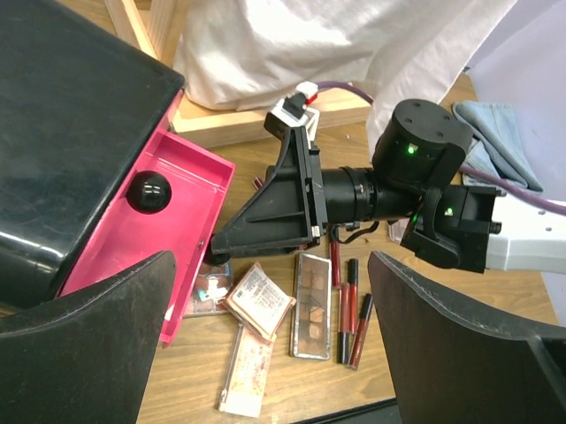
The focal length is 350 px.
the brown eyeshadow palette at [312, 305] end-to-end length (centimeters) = 12.9
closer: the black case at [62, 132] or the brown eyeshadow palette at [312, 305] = black case
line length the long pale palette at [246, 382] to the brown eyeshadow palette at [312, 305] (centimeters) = 12.3
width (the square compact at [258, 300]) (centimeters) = 6.4
